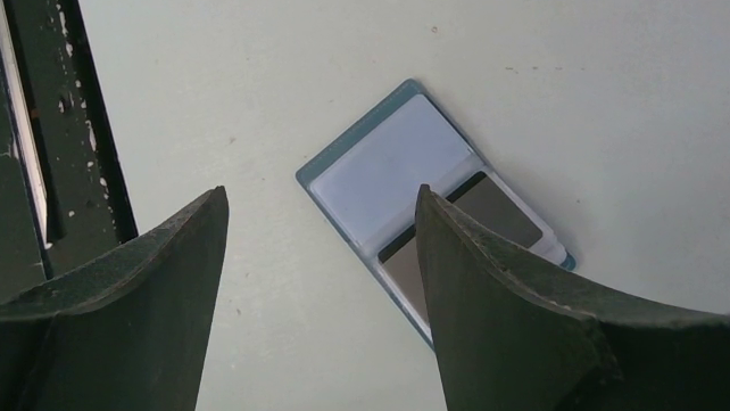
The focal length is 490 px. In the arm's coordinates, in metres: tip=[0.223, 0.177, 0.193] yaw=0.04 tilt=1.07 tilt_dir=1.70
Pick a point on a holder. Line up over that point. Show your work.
Holder: pixel (393, 157)
Spot straight below the gripper: (362, 216)
Offset right in the picture ≈ 0.021 m
Offset up in the picture ≈ 0.037 m
Picture right, in the arm's axes = (cos(yaw), sin(yaw)) = (cos(0.04), sin(0.04)) = (0.999, 0.040)
Picture up, in the arm's axes = (-sin(yaw), cos(yaw)) = (-0.040, 0.999)
Move = offset right * picture right + offset up * picture up = 0.021 * (0.999, 0.040) + 0.037 * (-0.040, 0.999) = (0.019, 0.038) m
Target = tip + move = (0.223, 0.177) + (0.019, 0.038) = (0.242, 0.215) m
Length of the move = sqrt(0.019^2 + 0.038^2) = 0.042 m
Lined up to begin with (within 0.02 m)? 0.042 >= 0.02, so no
